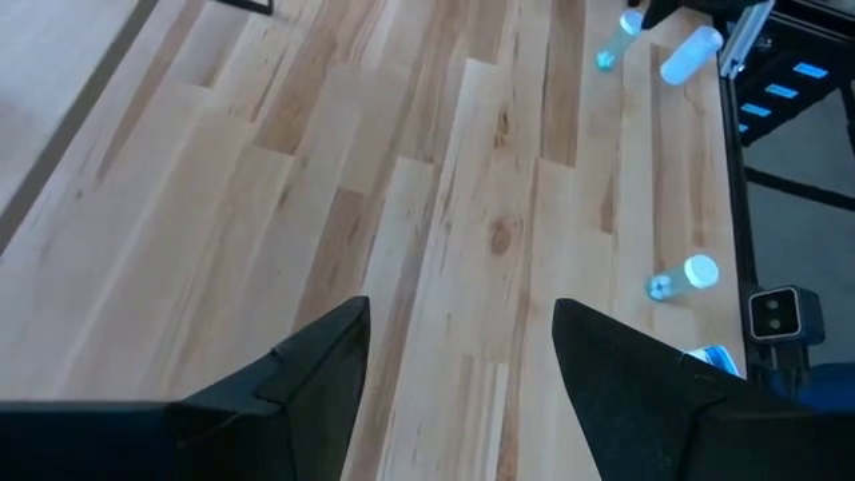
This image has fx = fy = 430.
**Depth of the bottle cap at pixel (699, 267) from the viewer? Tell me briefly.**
It's roughly 352 mm from the lens.

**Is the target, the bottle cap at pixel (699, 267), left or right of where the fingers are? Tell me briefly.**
Right.

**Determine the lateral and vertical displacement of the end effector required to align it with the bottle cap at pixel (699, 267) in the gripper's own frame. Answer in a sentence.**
The gripper should go 210 mm to the right and 83 mm down.

